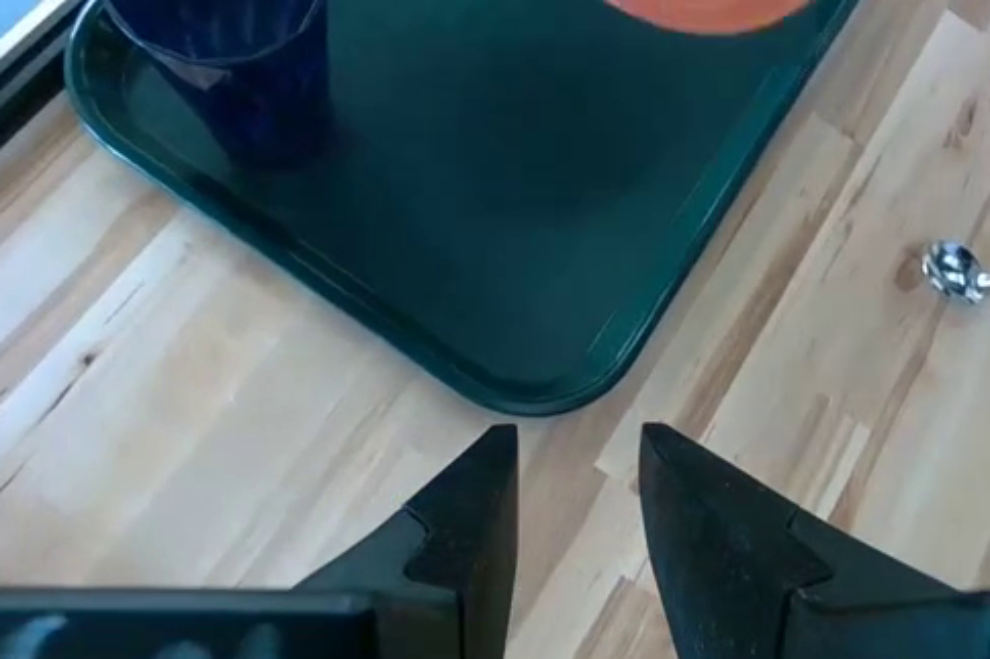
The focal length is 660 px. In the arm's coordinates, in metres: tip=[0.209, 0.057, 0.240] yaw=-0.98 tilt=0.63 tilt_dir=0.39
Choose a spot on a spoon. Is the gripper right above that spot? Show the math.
Spoon: pixel (952, 267)
Going straight down, the gripper lands at: (478, 502)
Gap right in the image: about 0.296 m
Gap up in the image: about 0.145 m
Image right, in the arm's axes = (cos(yaw), sin(yaw)) = (cos(-0.98), sin(-0.98)) = (0.557, -0.830)
Image up, in the arm's axes = (-sin(yaw), cos(yaw)) = (0.830, 0.557)
Move = gap right * image right + gap up * image up = 0.296 * (0.557, -0.830) + 0.145 * (0.830, 0.557) = (0.285, -0.165) m
Target = tip + move = (0.209, 0.057) + (0.285, -0.165) = (0.494, -0.108) m
Length of the move = sqrt(0.285^2 + (-0.165)^2) = 0.329 m
Lined up (within 0.02 m)? 0.329 >= 0.02, so no
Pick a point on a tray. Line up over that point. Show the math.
Tray: pixel (502, 213)
Going straight down, the gripper lands at: (478, 502)
Gap right in the image: about 0.010 m
Gap up in the image: about 0.164 m
Image right, in the arm's axes = (cos(yaw), sin(yaw)) = (cos(-0.98), sin(-0.98)) = (0.557, -0.830)
Image up, in the arm's axes = (-sin(yaw), cos(yaw)) = (0.830, 0.557)
Move = gap right * image right + gap up * image up = 0.010 * (0.557, -0.830) + 0.164 * (0.830, 0.557) = (0.142, 0.083) m
Target = tip + move = (0.209, 0.057) + (0.142, 0.083) = (0.351, 0.140) m
Length of the move = sqrt(0.142^2 + 0.083^2) = 0.164 m
Lined up before the move (within 0.02 m)? 0.164 >= 0.02, so no
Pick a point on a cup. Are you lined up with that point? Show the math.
Cup: pixel (223, 21)
Going straight down, the gripper lands at: (478, 502)
Gap right in the image: about -0.141 m
Gap up in the image: about 0.238 m
Image right, in the arm's axes = (cos(yaw), sin(yaw)) = (cos(-0.98), sin(-0.98)) = (0.557, -0.830)
Image up, in the arm's axes = (-sin(yaw), cos(yaw)) = (0.830, 0.557)
Move = gap right * image right + gap up * image up = -0.141 * (0.557, -0.830) + 0.238 * (0.830, 0.557) = (0.119, 0.250) m
Target = tip + move = (0.209, 0.057) + (0.119, 0.250) = (0.328, 0.307) m
Length of the move = sqrt(0.119^2 + 0.250^2) = 0.277 m
Lined up (within 0.02 m)? 0.277 >= 0.02, so no
